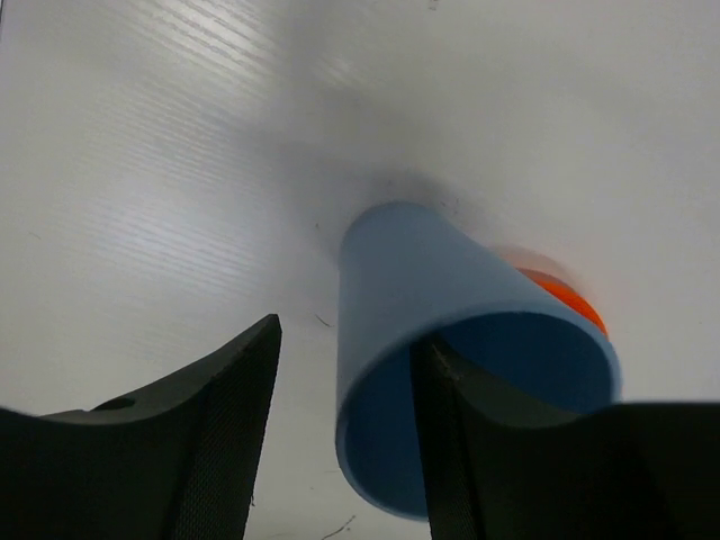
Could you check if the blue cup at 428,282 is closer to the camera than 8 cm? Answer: no
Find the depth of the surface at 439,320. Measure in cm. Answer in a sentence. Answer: The z-distance from the camera to the surface at 439,320 is 11 cm.
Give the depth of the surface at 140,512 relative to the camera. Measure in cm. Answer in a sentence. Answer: The surface at 140,512 appears at a camera distance of 6 cm.
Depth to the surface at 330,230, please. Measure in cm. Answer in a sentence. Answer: The surface at 330,230 appears at a camera distance of 23 cm.
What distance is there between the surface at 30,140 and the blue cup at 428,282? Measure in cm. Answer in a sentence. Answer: Measured in 3D, the distance from the surface at 30,140 to the blue cup at 428,282 is 19 cm.
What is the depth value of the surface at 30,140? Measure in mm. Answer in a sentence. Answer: Measured from the camera, the surface at 30,140 is 196 mm away.
